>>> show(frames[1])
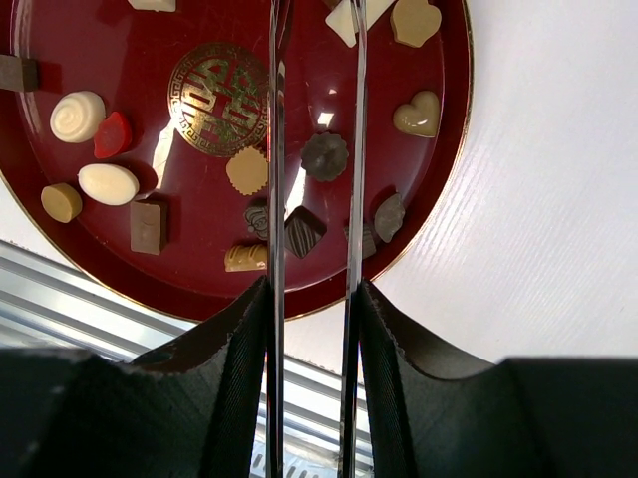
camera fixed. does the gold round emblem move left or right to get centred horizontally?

right

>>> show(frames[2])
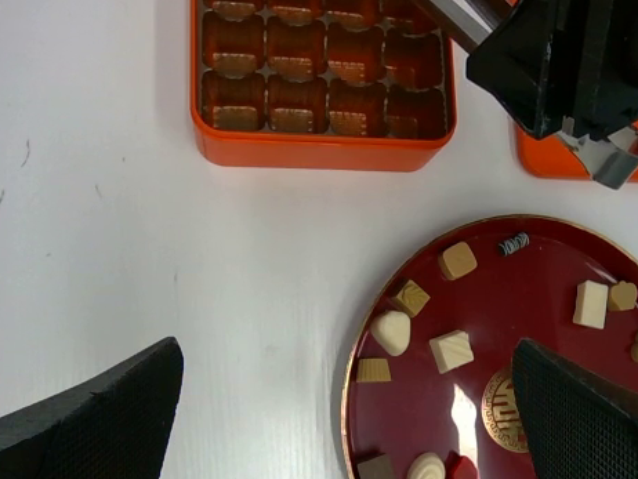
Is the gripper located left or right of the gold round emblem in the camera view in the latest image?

left

